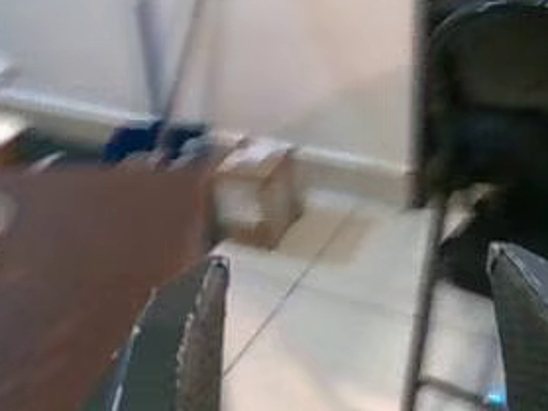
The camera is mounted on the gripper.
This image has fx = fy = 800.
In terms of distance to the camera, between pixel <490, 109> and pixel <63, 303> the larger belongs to pixel <490, 109>.
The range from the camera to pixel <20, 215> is 495 mm.
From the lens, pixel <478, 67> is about 831 mm away.
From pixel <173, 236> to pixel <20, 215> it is 105 mm.
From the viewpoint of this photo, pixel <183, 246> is 452 mm away.
